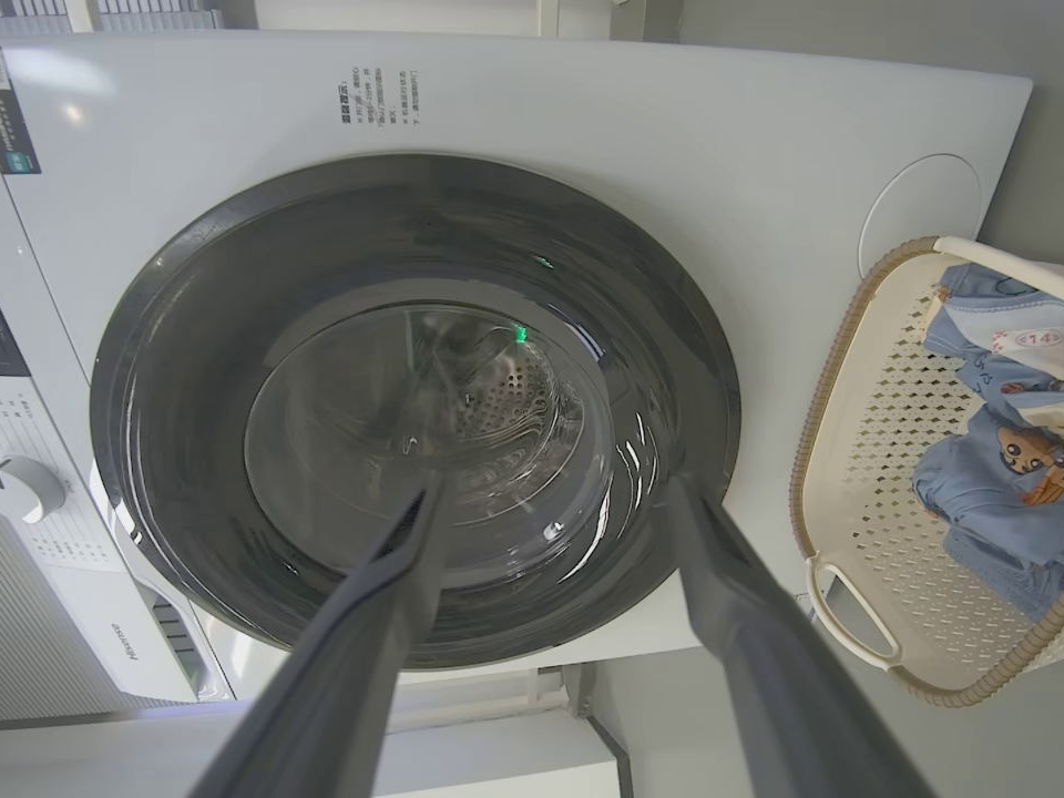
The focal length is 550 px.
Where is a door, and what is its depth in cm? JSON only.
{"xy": [170, 334], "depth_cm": 31.5}
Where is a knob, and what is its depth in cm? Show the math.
Pixel: (23, 487)
Edges: (1, 459), (44, 518)
Size in pixels = sqrt((44 - 1)**2 + (518 - 459)**2) = 73 px
Physical size ~ 5.3 cm
Depth = focal length * physical size / size in pixels = 550 * 5.3 / 73 = 39.9 cm
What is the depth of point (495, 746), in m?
1.434
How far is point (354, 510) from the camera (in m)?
0.491
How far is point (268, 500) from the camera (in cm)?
43.4
